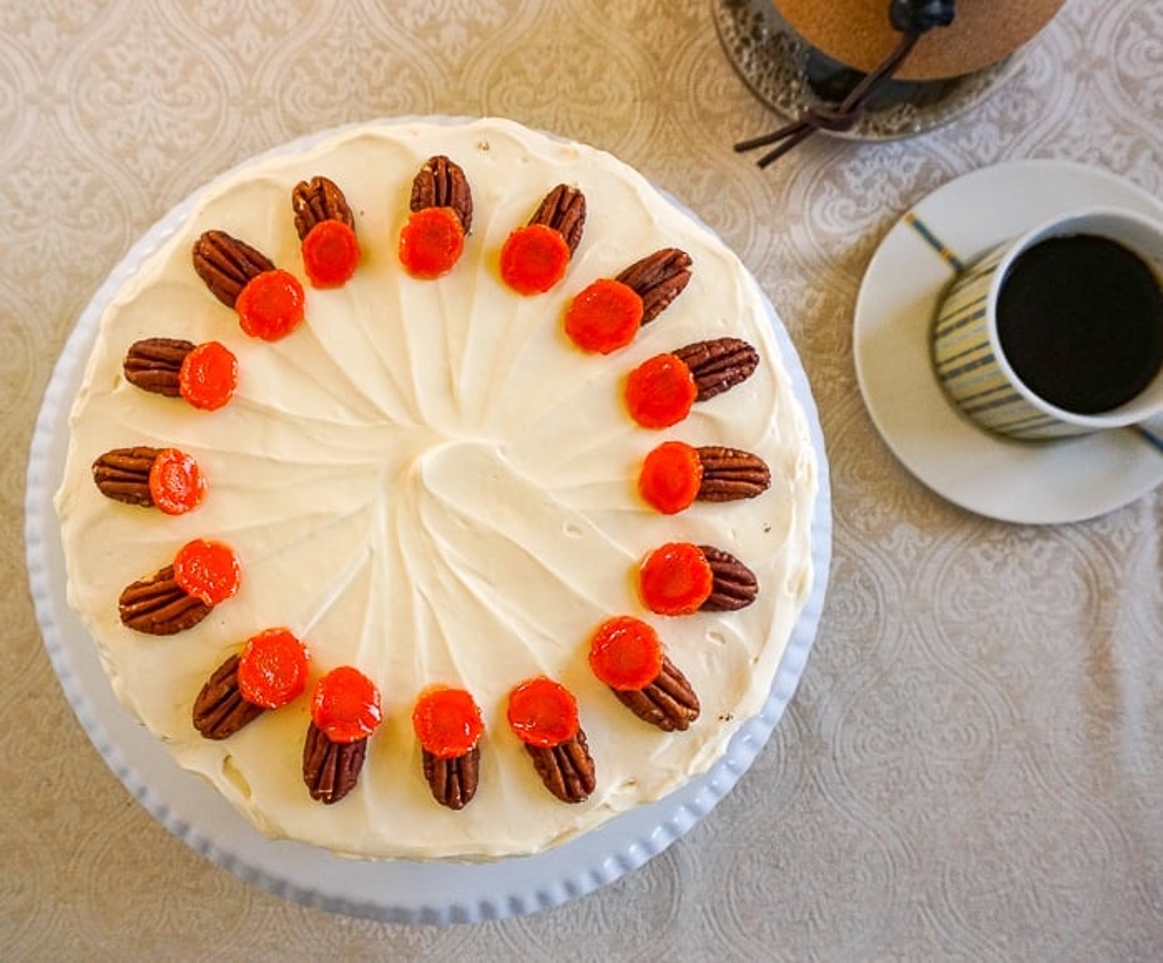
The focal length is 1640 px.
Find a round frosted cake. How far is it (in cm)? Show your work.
Location: (436, 492)
Endpoints: (83, 386), (801, 598)
Size in the image = sqrt((801 - 83)**2 + (598 - 386)**2) = 749 px
Physical size ~ 24.3 cm
Depth = focal length * physical size / size in the image = 1640 * 24.3 / 749 = 53.2 cm
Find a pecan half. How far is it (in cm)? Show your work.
Location: (160, 605)
Endpoints: (118, 600), (211, 608)
Size in the image = sqrt((211 - 118)**2 + (608 - 600)**2) = 93 px
Physical size ~ 3.0 cm
Depth = focal length * physical size / size in the image = 1640 * 3.0 / 93 = 52.9 cm
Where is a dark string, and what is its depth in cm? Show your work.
Location: (829, 112)
Endpoints: (758, 161), (919, 39)
Size in the image = sqrt((919 - 758)**2 + (161 - 39)**2) = 202 px
Physical size ~ 7.4 cm
Depth = focal length * physical size / size in the image = 1640 * 7.4 / 202 = 60.1 cm
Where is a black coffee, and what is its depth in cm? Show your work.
Location: (1082, 322)
Endpoints: (1049, 239), (1115, 407)
Size in the image = sqrt((1115 - 1049)**2 + (407 - 239)**2) = 180 px
Physical size ~ 6.6 cm
Depth = focal length * physical size / size in the image = 1640 * 6.6 / 180 = 60.1 cm
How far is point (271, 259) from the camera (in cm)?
54.5
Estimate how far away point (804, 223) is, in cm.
65.0
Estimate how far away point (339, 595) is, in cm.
53.2
